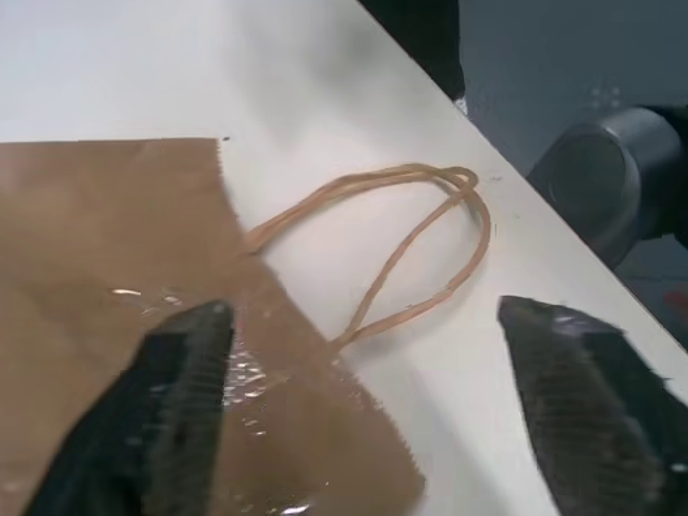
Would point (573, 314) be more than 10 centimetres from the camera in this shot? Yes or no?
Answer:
no
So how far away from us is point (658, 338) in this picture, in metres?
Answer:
roughly 0.171 metres
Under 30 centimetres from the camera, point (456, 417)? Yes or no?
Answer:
yes
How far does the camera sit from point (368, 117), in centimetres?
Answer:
roughly 26.6 centimetres
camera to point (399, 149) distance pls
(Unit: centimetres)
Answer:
roughly 24.6 centimetres
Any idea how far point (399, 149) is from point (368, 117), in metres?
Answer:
roughly 0.031 metres
